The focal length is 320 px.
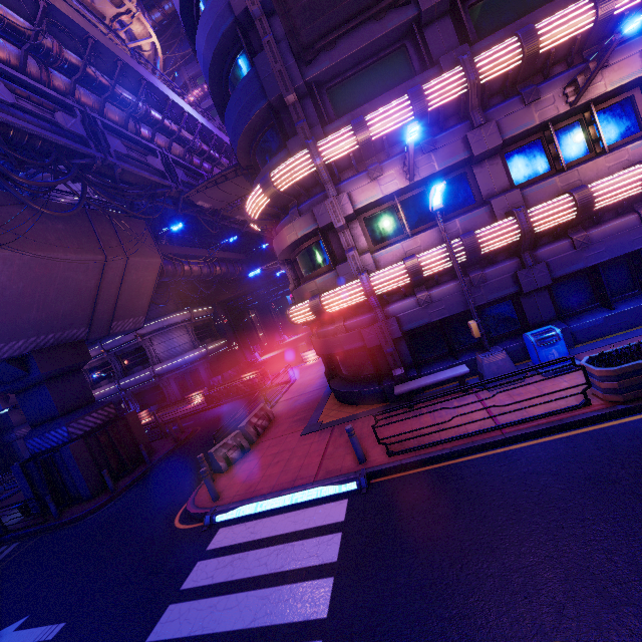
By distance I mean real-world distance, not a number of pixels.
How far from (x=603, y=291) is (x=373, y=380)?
8.25m

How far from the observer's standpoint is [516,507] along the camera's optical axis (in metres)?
5.76

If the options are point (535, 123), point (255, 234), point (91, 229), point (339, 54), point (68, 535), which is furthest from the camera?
point (255, 234)

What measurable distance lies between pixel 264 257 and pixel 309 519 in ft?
113

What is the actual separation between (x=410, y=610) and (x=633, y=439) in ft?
17.4

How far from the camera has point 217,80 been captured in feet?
44.1

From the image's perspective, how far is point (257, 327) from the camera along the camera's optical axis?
168ft

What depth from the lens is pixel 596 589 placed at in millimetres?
4113

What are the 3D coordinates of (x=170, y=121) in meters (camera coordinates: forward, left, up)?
(19.59, 9.22, 12.15)

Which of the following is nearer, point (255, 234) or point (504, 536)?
point (504, 536)

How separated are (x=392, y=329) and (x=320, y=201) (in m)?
5.32

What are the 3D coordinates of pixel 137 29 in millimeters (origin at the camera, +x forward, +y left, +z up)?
(19797, 11290, 17972)

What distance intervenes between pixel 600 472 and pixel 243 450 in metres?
11.1

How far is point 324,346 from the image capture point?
44.0 ft

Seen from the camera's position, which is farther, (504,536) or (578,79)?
(578,79)

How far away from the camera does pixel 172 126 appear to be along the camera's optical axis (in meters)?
18.9

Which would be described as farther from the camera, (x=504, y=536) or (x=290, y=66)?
(x=290, y=66)

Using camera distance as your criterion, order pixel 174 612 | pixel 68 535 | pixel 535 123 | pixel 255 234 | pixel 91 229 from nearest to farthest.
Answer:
pixel 174 612 < pixel 535 123 < pixel 68 535 < pixel 91 229 < pixel 255 234

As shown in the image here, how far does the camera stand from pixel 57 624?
7570mm

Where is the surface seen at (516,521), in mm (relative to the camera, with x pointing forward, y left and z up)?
(5492, -3338, -3424)

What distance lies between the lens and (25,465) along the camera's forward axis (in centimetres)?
1562

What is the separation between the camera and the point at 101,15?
59.9ft

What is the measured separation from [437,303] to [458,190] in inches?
159
